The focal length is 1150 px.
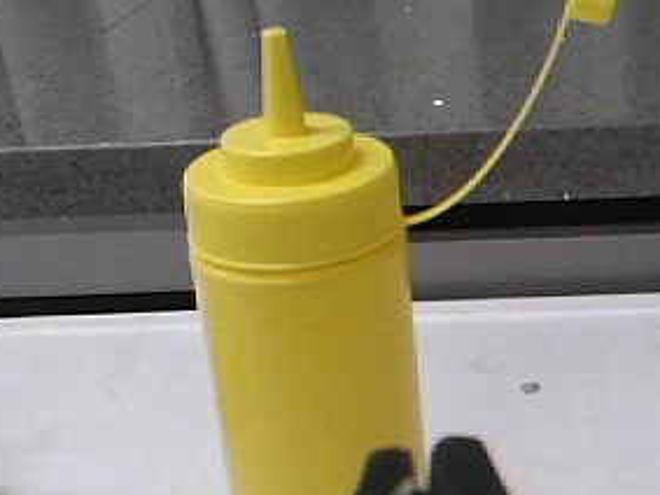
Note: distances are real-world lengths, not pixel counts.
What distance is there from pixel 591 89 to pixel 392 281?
0.335 metres

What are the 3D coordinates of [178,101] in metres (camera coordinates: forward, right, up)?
(0.664, -0.086, 0.083)

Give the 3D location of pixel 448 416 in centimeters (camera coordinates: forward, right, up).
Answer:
(50.7, 5.3, -7.5)

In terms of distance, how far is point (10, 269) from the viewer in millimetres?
649

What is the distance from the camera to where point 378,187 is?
308mm

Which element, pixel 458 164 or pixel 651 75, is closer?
pixel 458 164

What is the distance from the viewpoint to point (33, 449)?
1.711 feet

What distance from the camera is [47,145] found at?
23.94 inches

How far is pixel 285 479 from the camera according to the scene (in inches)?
12.84

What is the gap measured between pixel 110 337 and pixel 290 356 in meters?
0.325

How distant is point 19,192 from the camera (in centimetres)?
61.2

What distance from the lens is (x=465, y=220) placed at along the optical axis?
61.1 centimetres

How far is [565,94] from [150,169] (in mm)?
223

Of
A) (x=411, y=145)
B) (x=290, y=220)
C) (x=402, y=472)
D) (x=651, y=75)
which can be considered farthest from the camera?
(x=651, y=75)

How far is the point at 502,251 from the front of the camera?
0.604m

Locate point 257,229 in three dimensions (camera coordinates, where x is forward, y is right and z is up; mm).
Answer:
(297, -18, 5)

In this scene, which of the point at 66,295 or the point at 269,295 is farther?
the point at 66,295

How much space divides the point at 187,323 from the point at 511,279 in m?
0.174

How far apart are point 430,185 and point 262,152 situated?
0.949ft

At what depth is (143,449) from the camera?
20.14 inches

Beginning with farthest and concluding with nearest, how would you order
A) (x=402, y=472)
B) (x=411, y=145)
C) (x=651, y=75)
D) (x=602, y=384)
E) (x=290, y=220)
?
(x=651, y=75), (x=411, y=145), (x=602, y=384), (x=290, y=220), (x=402, y=472)

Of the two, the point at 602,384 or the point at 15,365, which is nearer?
the point at 602,384

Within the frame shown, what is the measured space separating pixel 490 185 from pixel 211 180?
286 millimetres
